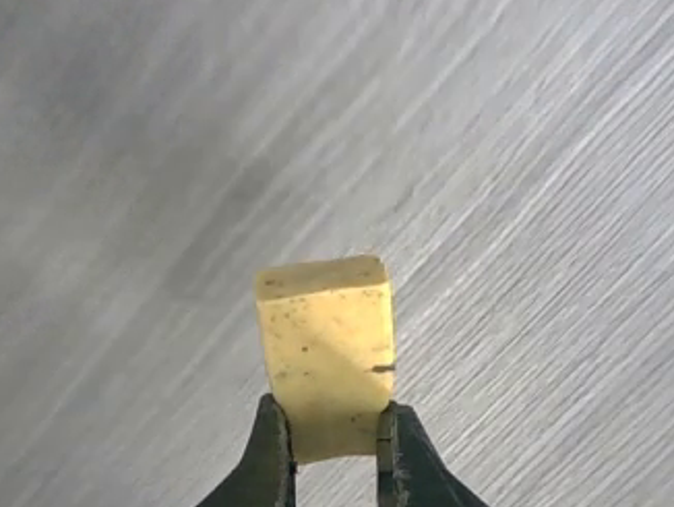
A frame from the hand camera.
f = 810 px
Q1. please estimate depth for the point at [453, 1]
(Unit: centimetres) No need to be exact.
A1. 18 centimetres

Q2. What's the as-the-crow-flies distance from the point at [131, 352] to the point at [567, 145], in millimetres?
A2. 115 millimetres

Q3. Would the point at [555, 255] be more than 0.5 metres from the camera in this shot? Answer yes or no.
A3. no

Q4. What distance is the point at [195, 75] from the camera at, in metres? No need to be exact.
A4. 0.18 metres

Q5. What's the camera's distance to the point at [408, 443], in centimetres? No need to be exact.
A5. 12 centimetres

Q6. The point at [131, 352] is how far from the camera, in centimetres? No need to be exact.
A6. 20 centimetres

